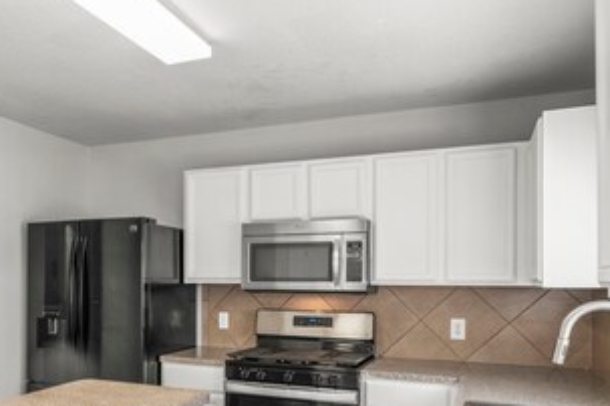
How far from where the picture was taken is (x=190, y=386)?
3563 millimetres

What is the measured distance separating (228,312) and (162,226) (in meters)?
0.75

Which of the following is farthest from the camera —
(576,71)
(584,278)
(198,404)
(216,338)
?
(216,338)

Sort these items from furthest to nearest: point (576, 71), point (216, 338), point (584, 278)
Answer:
point (216, 338) → point (576, 71) → point (584, 278)

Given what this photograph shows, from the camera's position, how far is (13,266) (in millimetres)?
3706

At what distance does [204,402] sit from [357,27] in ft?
5.40

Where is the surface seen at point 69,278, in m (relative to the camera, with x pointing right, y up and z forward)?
(-1.48, -0.47, 3.64)

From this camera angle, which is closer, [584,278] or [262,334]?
[584,278]

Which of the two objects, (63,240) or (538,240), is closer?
(538,240)

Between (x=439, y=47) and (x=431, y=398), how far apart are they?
1.68 meters

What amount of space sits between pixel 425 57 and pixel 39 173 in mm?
2567

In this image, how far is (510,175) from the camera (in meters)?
3.49

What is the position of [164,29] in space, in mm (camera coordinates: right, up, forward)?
(-547, 655, 2377)

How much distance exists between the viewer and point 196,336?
4.17m

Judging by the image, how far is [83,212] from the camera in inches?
179

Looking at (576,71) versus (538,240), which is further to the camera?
(576,71)

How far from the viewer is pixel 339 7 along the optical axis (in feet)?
8.21

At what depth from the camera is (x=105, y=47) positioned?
272 centimetres

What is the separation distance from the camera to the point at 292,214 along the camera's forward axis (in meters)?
3.79

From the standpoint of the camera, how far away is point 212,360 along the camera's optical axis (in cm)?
354

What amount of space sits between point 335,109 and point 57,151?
197 cm

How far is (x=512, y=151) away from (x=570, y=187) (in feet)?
2.27

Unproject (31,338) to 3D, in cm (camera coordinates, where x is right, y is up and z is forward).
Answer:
(-179, -88, 371)
